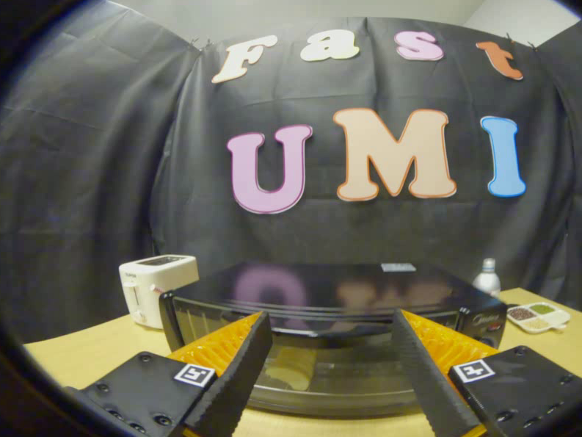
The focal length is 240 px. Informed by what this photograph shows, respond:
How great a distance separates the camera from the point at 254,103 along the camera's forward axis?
0.76 m

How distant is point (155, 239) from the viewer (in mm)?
852

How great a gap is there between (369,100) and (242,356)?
759 mm

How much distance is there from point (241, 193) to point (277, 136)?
231mm

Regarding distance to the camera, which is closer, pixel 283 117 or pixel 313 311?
pixel 313 311

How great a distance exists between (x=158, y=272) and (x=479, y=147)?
916 mm

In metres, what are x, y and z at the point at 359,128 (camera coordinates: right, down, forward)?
(0.185, -0.298, 0.622)

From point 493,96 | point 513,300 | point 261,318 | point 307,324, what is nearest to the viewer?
point 261,318

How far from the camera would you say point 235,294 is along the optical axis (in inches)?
8.97

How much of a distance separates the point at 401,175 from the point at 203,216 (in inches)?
25.72

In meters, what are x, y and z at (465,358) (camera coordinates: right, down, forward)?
(0.069, 0.069, 0.064)

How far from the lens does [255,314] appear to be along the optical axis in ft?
0.48

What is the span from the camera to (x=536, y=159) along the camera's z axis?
1.489 feet

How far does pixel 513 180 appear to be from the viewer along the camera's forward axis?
0.49 metres

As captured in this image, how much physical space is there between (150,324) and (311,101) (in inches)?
32.74

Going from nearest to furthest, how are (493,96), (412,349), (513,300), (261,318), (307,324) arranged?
(412,349) → (261,318) → (307,324) → (513,300) → (493,96)

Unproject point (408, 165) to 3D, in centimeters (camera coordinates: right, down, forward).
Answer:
(31.5, -16.9, 58.5)

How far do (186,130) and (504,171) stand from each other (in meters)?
1.15

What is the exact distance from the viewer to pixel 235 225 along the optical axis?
2.532ft

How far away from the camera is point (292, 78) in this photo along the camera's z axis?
717 millimetres

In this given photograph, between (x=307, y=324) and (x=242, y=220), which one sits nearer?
(x=307, y=324)

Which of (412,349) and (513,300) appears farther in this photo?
(513,300)

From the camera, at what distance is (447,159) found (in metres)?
0.56
